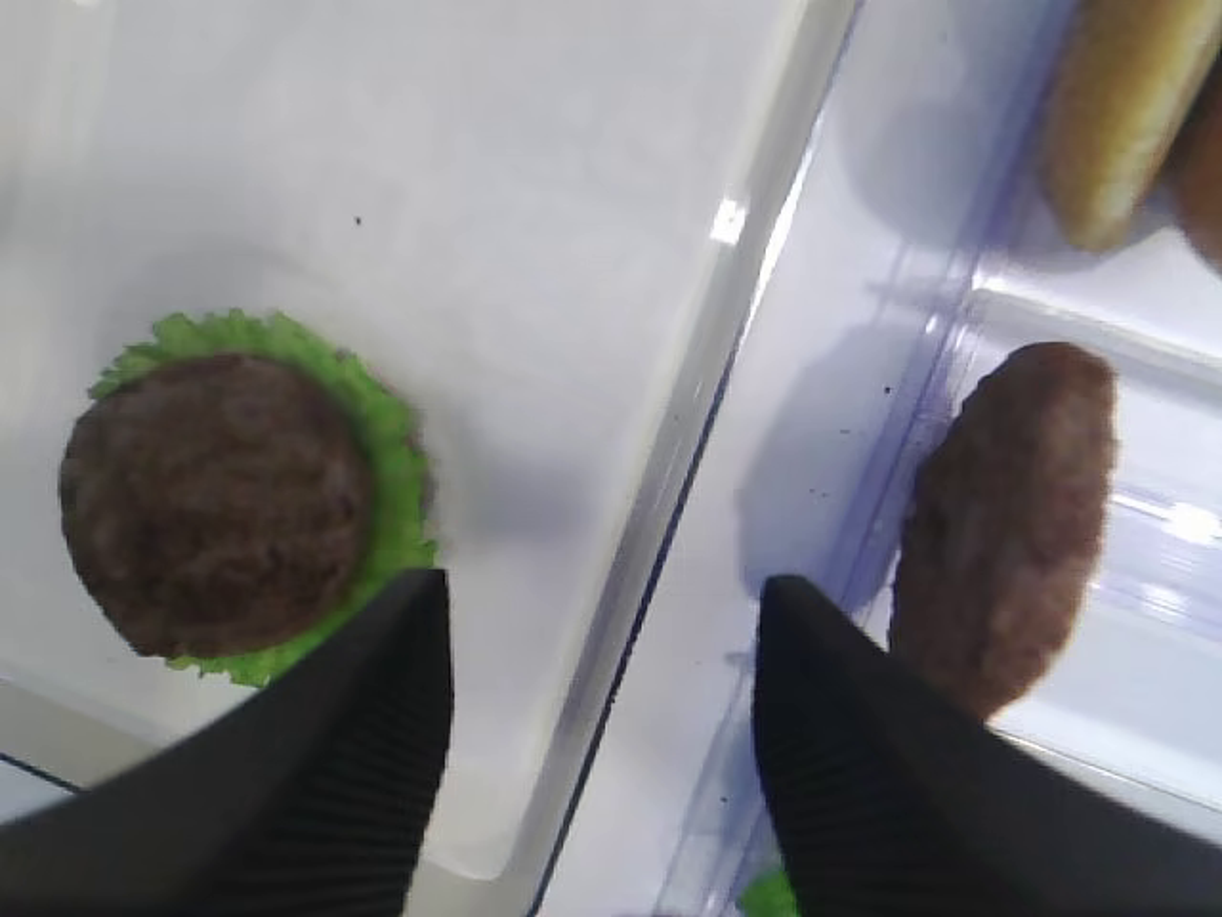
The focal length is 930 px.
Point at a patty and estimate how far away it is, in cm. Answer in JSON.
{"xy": [218, 486], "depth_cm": 26.4}
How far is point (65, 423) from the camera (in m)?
0.317
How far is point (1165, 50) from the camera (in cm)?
18.0
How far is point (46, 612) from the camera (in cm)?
32.8
